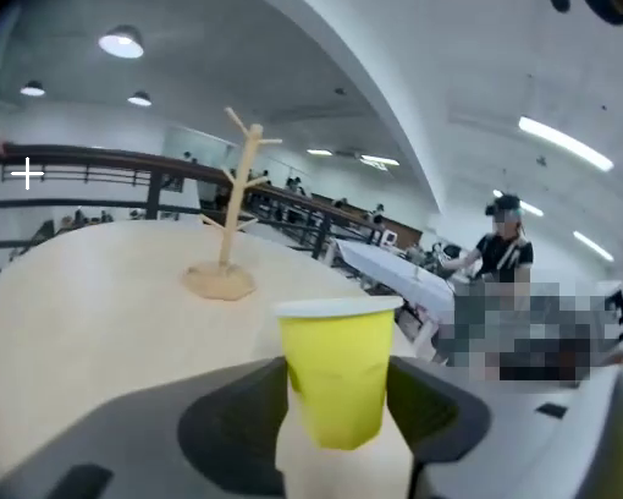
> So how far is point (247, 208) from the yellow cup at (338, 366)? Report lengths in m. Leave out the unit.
5.66
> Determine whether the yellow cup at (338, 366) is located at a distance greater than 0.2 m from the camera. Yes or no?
No.
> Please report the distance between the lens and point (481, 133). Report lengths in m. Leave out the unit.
2.25
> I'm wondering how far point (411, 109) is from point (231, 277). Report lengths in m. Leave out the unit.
2.54
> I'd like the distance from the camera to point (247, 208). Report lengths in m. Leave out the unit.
5.27
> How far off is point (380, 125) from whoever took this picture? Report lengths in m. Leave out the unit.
3.85
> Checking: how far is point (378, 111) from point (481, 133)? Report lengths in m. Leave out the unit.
2.53
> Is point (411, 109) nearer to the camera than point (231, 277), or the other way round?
point (231, 277)
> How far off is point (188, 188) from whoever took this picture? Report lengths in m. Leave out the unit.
4.17
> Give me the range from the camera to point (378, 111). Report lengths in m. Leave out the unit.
1.63
